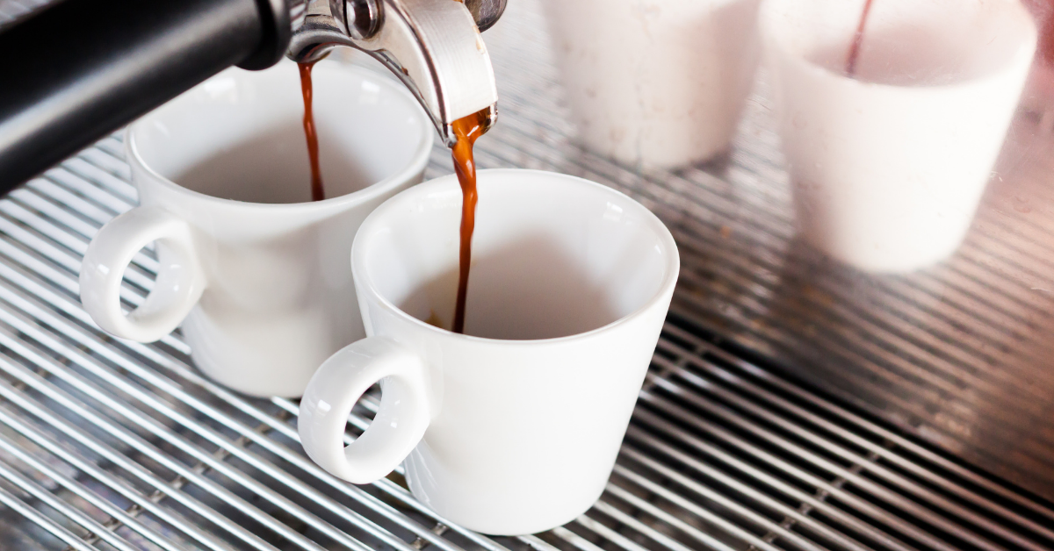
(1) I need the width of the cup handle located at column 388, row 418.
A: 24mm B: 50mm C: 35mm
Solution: A
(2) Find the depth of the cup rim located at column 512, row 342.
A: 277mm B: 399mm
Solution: A
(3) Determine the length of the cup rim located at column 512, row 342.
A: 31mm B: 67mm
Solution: B
